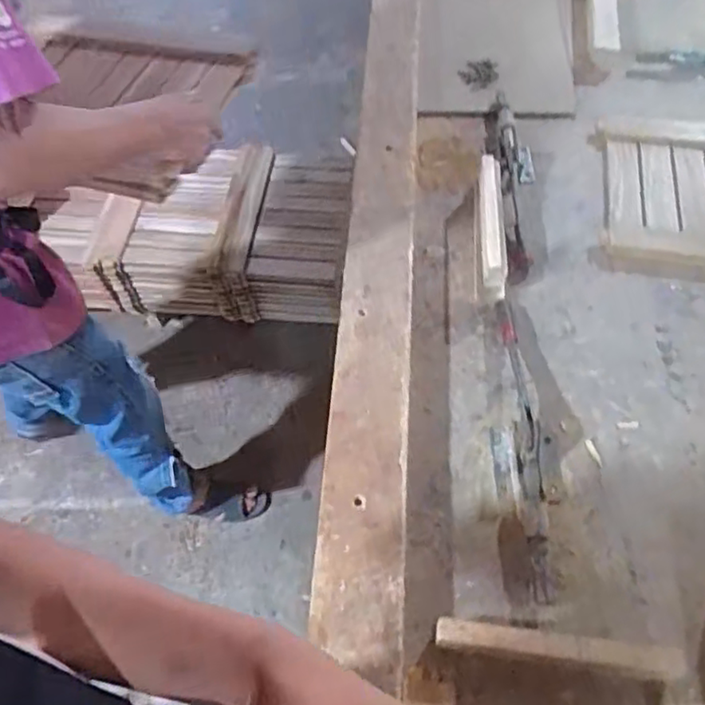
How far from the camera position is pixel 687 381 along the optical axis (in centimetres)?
80.9

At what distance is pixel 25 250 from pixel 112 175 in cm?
14.5

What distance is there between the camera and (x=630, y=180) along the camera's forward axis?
100.3 centimetres

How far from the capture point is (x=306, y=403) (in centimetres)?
163.2

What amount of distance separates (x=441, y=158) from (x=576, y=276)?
312 millimetres

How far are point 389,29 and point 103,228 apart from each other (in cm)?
89.7

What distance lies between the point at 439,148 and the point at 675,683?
822mm

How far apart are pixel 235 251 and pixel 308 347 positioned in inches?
14.03

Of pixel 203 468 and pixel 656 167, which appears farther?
pixel 203 468

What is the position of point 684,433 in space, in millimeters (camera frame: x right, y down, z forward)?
(403, 98, 768)

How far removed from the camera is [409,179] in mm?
947

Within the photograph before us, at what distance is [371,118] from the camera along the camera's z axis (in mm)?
1095

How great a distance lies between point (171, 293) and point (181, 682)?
4.715 ft

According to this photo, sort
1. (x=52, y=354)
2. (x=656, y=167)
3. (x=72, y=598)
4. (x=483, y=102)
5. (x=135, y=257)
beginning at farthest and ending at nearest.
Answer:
(x=135, y=257), (x=483, y=102), (x=656, y=167), (x=52, y=354), (x=72, y=598)

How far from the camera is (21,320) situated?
822 mm

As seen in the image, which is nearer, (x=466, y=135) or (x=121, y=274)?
(x=466, y=135)

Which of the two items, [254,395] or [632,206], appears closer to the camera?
[632,206]

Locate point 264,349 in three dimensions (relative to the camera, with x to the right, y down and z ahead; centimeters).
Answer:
(-24.7, -0.8, 176.9)

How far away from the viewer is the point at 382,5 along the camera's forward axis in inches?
46.81

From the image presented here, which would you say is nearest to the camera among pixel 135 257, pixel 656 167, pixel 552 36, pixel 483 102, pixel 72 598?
pixel 72 598

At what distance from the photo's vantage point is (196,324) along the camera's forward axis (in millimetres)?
1770

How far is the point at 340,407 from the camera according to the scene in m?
0.750

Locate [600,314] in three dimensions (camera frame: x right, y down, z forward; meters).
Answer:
(0.344, -0.053, 0.878)
